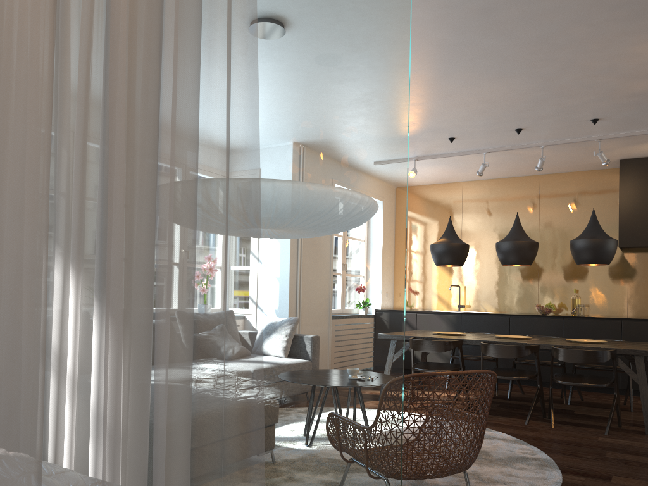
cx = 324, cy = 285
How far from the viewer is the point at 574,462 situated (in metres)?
3.66

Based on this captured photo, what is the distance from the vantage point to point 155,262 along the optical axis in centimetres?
93

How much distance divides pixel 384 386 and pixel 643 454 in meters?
3.00

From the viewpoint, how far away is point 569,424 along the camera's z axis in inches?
190

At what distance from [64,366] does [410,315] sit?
23.5 ft

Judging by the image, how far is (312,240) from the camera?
6.63 ft

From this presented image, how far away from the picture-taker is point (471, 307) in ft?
26.5

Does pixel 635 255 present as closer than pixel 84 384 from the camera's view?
No

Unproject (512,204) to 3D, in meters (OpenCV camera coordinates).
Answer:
(2.63, -1.13, 7.82)

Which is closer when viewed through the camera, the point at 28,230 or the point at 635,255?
the point at 28,230

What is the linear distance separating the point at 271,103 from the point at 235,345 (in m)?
1.29

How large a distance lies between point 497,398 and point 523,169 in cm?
315

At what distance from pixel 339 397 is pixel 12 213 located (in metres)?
1.41

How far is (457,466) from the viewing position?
8.70ft

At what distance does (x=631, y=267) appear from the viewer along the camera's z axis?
7.04 metres

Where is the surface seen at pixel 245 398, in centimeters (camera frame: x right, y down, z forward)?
(-16, 23, 113)

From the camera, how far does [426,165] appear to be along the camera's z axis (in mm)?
7272

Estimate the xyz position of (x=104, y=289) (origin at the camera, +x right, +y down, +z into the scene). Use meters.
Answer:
(-0.35, 0.01, 0.90)

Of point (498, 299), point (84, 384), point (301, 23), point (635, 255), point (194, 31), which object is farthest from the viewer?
point (498, 299)

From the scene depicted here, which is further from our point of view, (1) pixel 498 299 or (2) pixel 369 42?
(1) pixel 498 299

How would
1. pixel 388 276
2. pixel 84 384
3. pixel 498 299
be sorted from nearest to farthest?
1. pixel 84 384
2. pixel 388 276
3. pixel 498 299

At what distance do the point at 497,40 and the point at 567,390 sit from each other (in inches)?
176

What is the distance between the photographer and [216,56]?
3.44ft
